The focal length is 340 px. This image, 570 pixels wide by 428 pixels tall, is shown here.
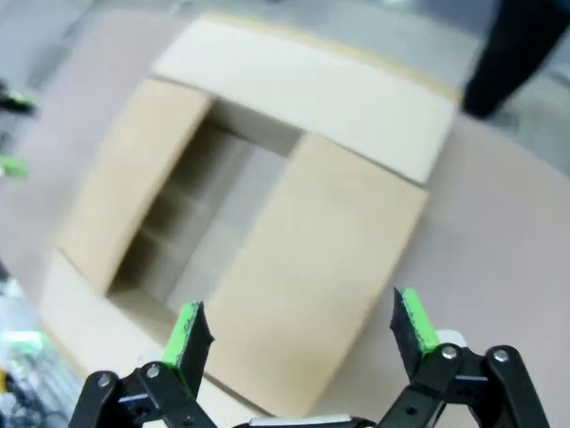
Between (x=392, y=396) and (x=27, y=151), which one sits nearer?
(x=392, y=396)

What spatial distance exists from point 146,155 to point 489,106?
1.176 m

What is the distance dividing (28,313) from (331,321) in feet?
2.278

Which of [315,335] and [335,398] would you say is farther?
[335,398]

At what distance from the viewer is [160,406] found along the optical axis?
80 mm

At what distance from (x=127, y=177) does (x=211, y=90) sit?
13.7 centimetres

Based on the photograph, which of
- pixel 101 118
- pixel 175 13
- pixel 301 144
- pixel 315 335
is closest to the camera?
pixel 315 335

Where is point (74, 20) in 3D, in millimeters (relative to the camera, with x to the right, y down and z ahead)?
(-1574, -1467, 1965)

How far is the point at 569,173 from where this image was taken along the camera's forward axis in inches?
44.65

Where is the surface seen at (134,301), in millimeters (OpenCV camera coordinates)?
(-179, 103, 376)

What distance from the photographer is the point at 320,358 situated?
0.892 feet

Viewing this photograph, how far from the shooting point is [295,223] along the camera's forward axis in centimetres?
30.8

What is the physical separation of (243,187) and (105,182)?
0.173 metres

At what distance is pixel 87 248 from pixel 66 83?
0.469 m

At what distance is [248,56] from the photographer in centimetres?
37.5

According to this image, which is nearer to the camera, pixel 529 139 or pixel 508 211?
pixel 508 211

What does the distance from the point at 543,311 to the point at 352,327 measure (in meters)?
0.264

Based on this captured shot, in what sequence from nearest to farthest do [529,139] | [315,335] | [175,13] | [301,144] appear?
[315,335] → [301,144] → [529,139] → [175,13]

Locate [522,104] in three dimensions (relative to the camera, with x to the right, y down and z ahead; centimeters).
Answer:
(107.3, -50.5, 125.9)

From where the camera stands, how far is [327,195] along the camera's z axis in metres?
0.307

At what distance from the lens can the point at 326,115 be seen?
1.081ft

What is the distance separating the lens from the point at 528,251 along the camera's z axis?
34.9 cm

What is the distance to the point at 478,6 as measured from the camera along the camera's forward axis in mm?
1391
